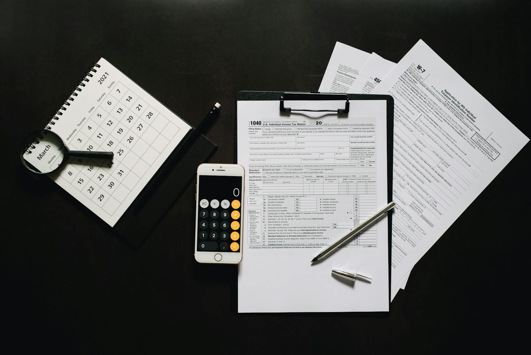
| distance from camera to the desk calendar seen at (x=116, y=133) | 0.528 m |
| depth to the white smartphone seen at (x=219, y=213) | 0.520 m |
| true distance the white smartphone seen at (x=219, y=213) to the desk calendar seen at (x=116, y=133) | 0.183 m |
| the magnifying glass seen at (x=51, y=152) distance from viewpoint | 0.524 m |
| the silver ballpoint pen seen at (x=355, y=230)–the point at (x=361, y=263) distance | 0.047 m |
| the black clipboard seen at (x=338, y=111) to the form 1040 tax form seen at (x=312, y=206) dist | 0.139 m |
